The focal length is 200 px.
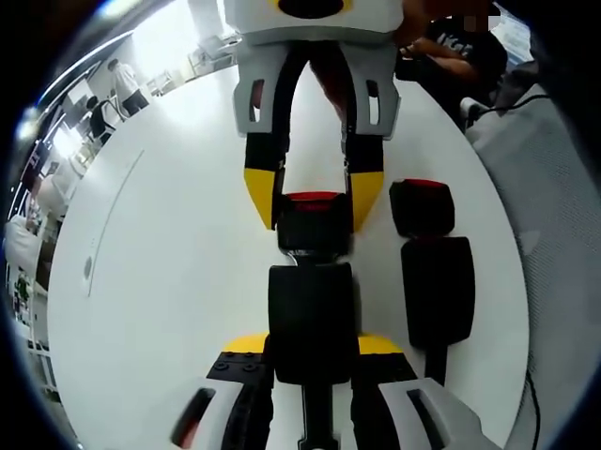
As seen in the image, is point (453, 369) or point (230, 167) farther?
point (230, 167)

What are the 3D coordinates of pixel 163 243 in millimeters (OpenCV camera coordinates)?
(-142, 4, 157)

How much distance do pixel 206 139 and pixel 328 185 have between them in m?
0.182

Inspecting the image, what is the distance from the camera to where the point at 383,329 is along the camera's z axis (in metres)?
0.119

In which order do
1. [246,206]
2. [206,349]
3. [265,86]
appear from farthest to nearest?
[246,206] → [206,349] → [265,86]

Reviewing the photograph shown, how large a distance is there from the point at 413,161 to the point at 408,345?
0.172m

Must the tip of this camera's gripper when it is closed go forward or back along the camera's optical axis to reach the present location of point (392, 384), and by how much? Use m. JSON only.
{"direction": "back", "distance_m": 0.062}

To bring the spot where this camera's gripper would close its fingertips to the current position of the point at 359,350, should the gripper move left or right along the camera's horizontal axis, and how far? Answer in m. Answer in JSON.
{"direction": "right", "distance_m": 0.020}

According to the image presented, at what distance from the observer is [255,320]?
127 mm

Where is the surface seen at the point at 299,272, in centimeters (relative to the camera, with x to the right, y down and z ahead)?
(-0.6, 1.8, 10.5)

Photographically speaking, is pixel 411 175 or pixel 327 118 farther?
pixel 327 118

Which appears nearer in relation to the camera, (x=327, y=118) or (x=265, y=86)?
(x=265, y=86)

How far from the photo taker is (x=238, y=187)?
0.570ft

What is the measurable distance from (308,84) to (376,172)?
0.876 feet

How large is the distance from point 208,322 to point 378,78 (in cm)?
19.7

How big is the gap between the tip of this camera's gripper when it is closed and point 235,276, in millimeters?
72

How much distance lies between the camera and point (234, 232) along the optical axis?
155 millimetres

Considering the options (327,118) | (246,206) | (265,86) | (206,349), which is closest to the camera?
(265,86)

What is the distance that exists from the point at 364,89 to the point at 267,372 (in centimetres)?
14.9

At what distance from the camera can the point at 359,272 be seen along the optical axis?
0.449 ft

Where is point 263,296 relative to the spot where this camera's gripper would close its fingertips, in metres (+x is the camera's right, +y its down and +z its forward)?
(-0.036, -0.018, 0.018)

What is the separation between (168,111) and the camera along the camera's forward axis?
0.295m

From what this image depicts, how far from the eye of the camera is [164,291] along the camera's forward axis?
13.8 centimetres

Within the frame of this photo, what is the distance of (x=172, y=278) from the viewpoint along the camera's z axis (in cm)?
14.2

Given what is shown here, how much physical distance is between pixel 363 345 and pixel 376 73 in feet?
0.475

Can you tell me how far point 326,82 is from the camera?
10.4 centimetres

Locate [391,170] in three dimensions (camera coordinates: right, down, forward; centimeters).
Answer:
(7.8, -6.6, 17.2)
